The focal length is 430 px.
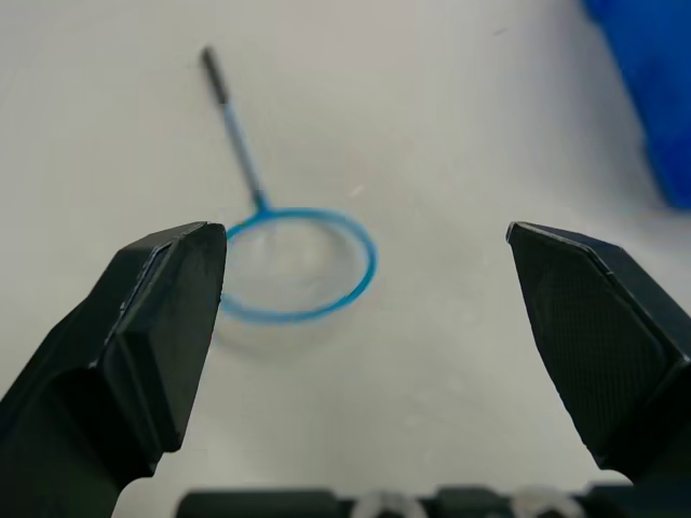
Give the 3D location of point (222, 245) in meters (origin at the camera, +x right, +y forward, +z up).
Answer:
(-0.028, 0.097, 0.002)

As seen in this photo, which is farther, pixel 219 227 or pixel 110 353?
pixel 219 227

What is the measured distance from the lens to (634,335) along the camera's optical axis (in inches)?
2.38

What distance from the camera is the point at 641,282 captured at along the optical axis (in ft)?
0.212

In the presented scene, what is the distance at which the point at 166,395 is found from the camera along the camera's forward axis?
64 mm

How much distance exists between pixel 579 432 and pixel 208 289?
73mm

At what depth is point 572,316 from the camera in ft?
0.242

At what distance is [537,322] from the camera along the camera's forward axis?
8.7 centimetres

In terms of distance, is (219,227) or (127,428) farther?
(219,227)

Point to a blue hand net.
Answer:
(293,260)

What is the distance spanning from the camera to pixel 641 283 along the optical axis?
64 mm

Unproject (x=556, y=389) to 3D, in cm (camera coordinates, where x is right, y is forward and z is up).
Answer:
(4.0, 8.0, -2.5)

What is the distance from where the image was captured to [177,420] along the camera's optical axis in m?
0.067

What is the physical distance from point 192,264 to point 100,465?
0.033m

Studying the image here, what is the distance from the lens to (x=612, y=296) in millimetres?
64
